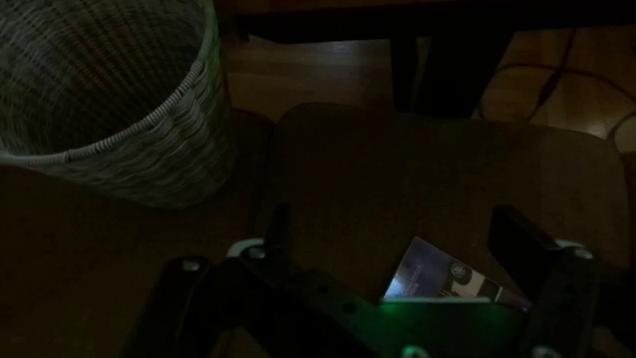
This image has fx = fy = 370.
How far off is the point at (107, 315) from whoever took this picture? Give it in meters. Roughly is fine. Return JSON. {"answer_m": 0.53}
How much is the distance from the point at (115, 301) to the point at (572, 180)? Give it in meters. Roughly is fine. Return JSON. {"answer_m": 0.69}
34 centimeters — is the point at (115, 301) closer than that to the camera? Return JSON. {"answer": false}
